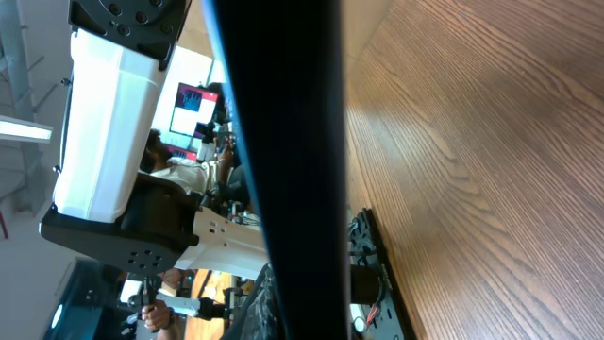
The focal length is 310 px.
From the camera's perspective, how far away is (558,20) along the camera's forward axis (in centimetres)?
37.2

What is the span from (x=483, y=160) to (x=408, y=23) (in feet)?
1.264

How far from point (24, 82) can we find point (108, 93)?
4.729 meters

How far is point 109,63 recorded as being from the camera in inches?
8.21

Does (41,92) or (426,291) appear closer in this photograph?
(426,291)

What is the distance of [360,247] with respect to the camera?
588 mm

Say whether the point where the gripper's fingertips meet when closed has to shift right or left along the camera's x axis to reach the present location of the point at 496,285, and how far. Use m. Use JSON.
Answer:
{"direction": "right", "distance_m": 0.235}

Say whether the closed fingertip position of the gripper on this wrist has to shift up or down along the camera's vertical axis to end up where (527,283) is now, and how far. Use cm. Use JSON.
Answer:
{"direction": "down", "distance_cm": 9.2}

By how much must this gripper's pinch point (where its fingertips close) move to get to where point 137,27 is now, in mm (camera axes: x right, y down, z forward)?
(-102, -124, 97)

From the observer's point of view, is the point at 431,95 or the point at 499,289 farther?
the point at 431,95

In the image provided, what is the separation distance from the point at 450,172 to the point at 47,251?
16.374 ft

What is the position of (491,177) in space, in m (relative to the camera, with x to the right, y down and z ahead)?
(0.253, 0.011, 0.401)

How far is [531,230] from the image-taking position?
1.122 ft

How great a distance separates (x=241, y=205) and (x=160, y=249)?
5.289ft

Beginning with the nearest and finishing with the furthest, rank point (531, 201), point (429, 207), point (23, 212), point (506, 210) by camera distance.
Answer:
point (531, 201) < point (506, 210) < point (429, 207) < point (23, 212)

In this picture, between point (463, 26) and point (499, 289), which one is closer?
point (499, 289)

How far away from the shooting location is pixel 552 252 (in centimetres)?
32.0

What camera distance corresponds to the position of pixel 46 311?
3.671 m

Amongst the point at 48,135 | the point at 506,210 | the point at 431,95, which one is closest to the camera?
the point at 506,210

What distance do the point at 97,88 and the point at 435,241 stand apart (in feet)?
1.492

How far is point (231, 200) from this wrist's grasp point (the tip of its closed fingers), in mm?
1855

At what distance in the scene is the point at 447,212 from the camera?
0.448 metres

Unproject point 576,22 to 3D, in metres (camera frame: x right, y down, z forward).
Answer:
(0.322, -0.170, 0.354)

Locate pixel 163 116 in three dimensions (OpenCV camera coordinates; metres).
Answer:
(-1.253, -0.481, 2.820)

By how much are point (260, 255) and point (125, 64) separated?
273 mm

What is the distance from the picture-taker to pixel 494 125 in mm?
415

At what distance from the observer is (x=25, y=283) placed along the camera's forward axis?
3689 millimetres
